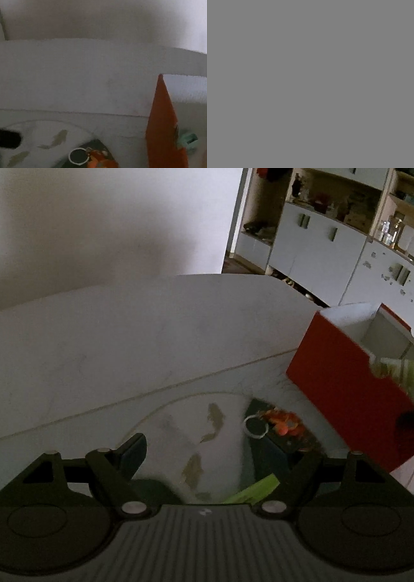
Distance (the teal clip at column 187, row 140, the orange keychain at column 99, row 161): 0.134 m.
the orange keychain at column 99, row 161 depth estimate: 0.273 m.
closer one (the teal clip at column 187, row 140, pixel column 13, row 56): The teal clip at column 187, row 140.
